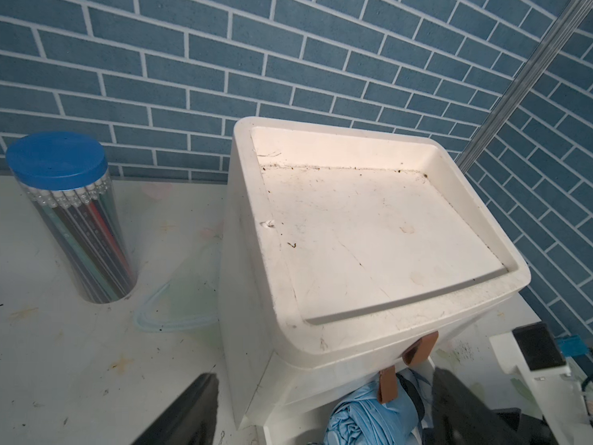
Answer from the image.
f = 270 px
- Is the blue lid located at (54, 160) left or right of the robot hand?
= left
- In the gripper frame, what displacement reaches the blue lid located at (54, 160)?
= left by 24.2 cm, up by 2.7 cm, forward by 17.8 cm
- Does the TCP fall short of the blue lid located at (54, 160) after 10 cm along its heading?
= yep
